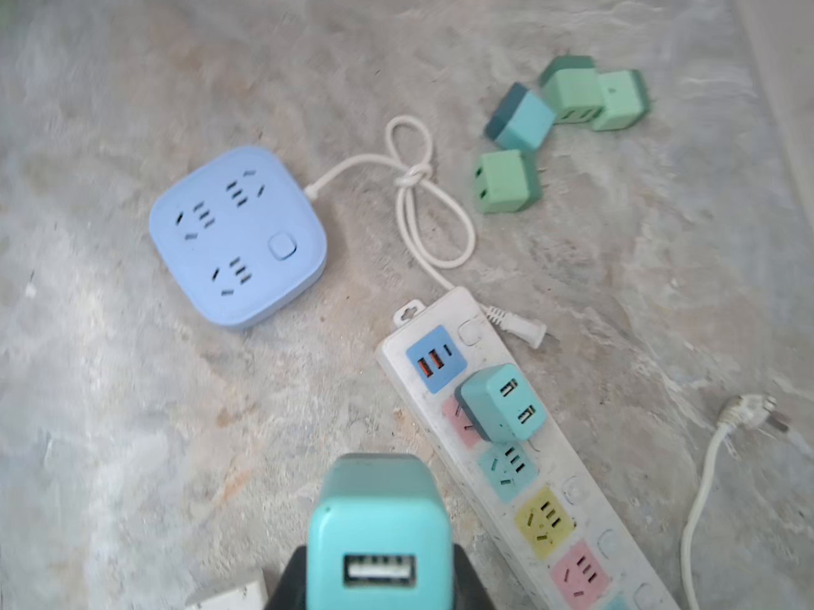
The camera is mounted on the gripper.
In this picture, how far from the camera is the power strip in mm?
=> 292 millimeters.
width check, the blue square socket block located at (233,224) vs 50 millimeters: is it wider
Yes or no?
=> Yes.
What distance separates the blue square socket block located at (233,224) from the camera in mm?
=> 284 millimeters.
